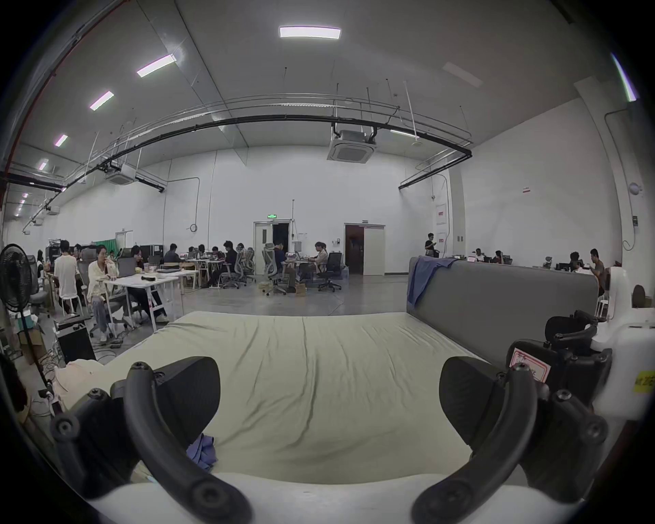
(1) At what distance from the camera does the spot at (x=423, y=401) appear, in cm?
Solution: about 56.7 cm
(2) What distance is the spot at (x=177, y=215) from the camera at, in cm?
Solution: about 660.5 cm
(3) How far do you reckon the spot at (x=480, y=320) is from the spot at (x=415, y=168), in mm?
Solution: about 8850 mm
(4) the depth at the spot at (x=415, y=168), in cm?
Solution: about 765.4 cm
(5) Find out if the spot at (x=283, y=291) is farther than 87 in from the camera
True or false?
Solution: true
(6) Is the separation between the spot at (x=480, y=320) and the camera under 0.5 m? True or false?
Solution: false
